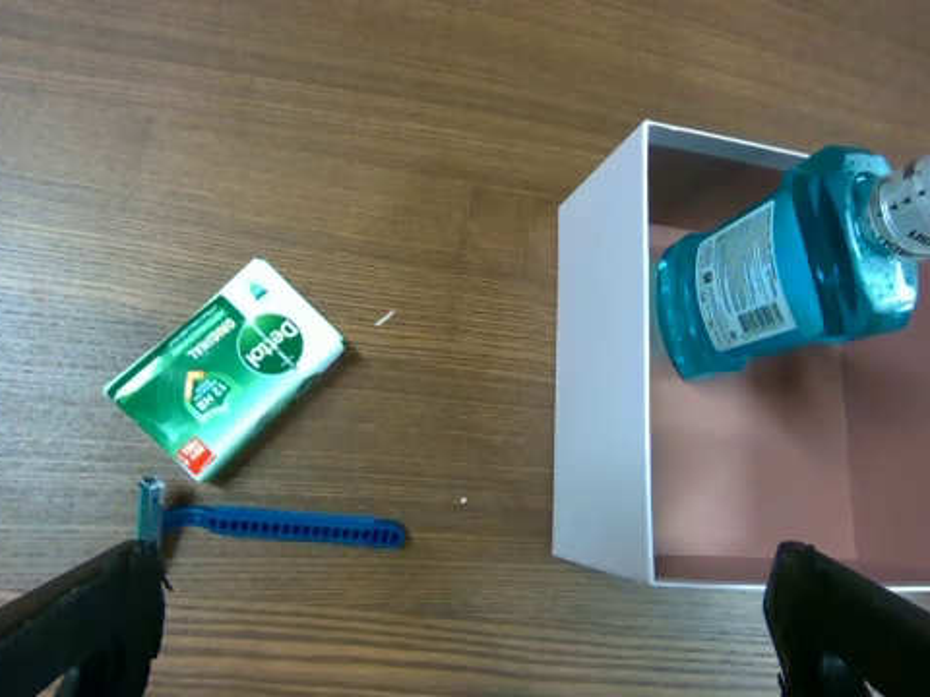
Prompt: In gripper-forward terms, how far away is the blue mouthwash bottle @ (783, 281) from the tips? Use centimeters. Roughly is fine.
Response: Around 18 cm

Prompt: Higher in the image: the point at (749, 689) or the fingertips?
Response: The fingertips

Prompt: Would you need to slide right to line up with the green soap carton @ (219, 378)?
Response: No

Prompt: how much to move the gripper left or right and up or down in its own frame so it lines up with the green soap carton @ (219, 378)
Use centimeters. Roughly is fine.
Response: Left: 10 cm / down: 6 cm

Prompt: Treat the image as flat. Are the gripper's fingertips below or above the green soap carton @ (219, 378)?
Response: Below

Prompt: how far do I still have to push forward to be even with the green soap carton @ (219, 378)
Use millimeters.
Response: Around 162 mm

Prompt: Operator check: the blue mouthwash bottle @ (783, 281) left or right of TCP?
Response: Right

